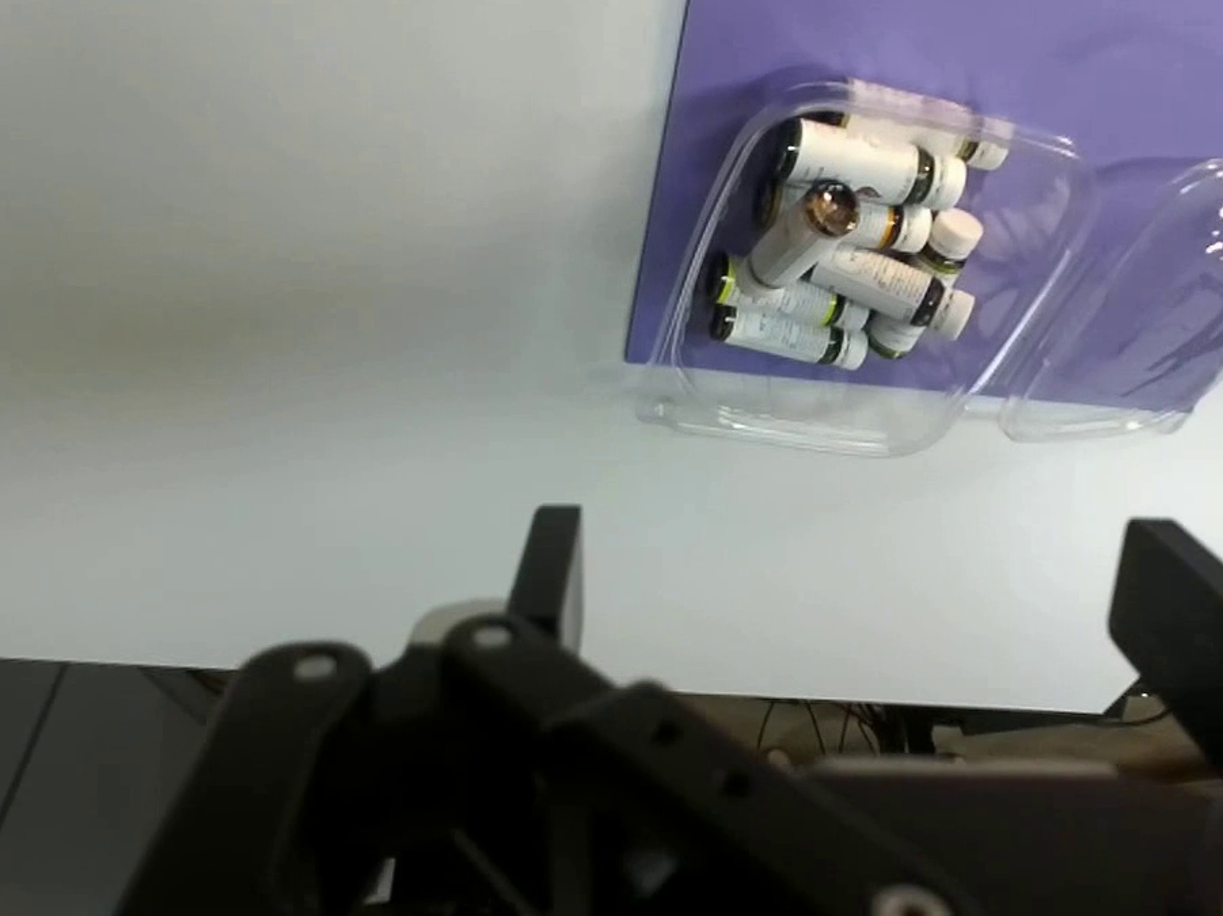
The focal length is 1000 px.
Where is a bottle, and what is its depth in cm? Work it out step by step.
Position in the image: (816, 344)
Opposite edges: (711, 323), (866, 352)
Size in pixels = √((866 − 711)² + (352 − 323)²) = 158 px
Real size ≈ 8.1 cm
Depth = focal length × real size / size in pixels = 1000 × 8.1 / 158 = 51.3 cm
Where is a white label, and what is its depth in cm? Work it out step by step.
Position in the image: (762, 330)
Opposite edges: (731, 324), (827, 348)
Size in pixels = √((827 − 731)² + (348 − 324)²) = 99 px
Real size ≈ 5.0 cm
Depth = focal length × real size / size in pixels = 1000 × 5.0 / 99 = 50.5 cm
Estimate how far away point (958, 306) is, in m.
0.45
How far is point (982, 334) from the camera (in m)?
0.52
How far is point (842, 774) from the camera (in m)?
0.10
